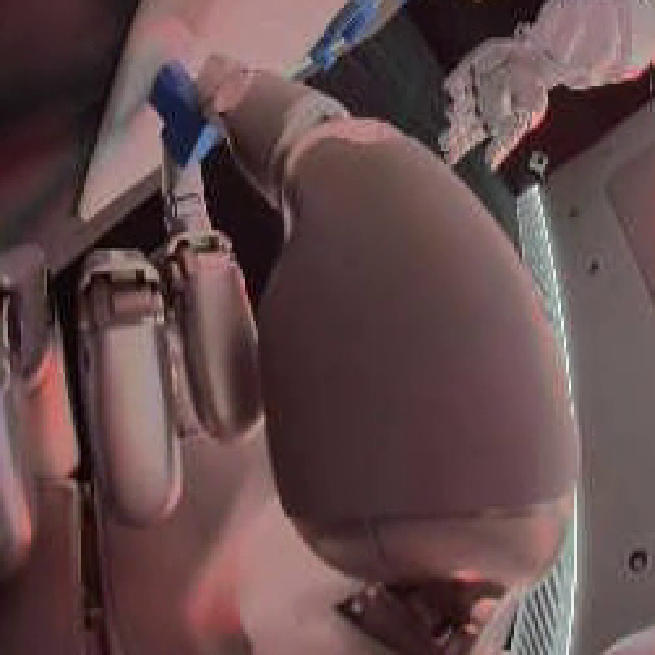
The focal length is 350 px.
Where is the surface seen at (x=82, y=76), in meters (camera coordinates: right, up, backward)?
(-0.071, 0.055, -0.073)

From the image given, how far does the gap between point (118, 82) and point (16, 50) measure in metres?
0.042

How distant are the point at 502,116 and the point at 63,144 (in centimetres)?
42.2

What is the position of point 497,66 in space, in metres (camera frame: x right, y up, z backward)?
(0.215, 0.234, -0.349)

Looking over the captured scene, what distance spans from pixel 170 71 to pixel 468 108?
379 millimetres

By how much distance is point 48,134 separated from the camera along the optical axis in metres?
0.080

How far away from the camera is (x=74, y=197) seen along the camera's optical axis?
12.9cm

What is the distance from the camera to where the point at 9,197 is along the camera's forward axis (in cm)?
8.4

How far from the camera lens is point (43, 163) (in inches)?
3.50

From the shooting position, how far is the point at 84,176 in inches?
4.83

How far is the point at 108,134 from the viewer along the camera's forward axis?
0.104 metres

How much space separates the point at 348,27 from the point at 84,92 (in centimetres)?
24.1

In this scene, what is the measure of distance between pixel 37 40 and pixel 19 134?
0.030 m

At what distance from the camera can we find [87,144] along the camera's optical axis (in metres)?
0.105

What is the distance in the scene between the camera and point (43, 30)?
1.91 inches

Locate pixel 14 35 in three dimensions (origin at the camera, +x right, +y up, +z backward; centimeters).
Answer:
(-6.6, 4.6, -4.3)

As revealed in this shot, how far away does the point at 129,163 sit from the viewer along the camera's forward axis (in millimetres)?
143

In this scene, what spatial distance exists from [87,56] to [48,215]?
0.266ft
